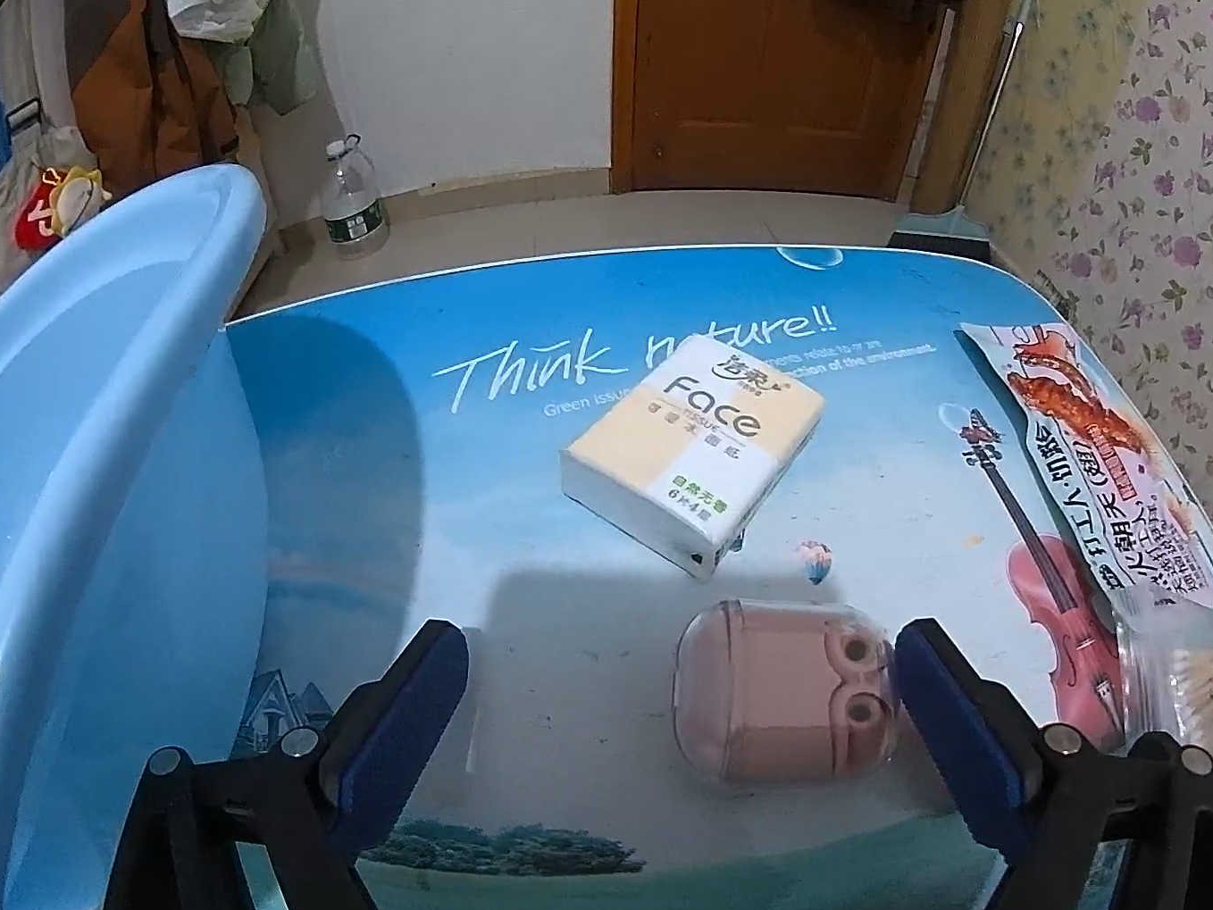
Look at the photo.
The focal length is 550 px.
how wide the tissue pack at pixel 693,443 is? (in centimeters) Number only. 4.6
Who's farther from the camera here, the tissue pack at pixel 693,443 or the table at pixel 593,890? tissue pack
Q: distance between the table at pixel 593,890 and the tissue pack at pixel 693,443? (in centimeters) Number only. 10.9
